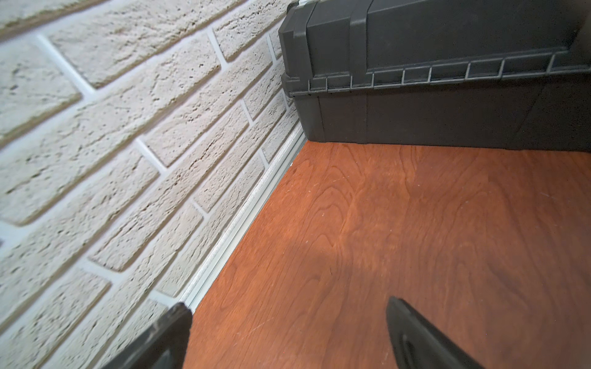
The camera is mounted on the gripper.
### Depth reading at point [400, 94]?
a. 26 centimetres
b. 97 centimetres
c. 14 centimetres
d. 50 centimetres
a. 26 centimetres

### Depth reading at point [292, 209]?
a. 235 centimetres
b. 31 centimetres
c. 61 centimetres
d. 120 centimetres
b. 31 centimetres

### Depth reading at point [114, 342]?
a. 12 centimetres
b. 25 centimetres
b. 25 centimetres

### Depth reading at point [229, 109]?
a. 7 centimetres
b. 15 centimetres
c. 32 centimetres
c. 32 centimetres

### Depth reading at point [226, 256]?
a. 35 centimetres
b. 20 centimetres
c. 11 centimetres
a. 35 centimetres

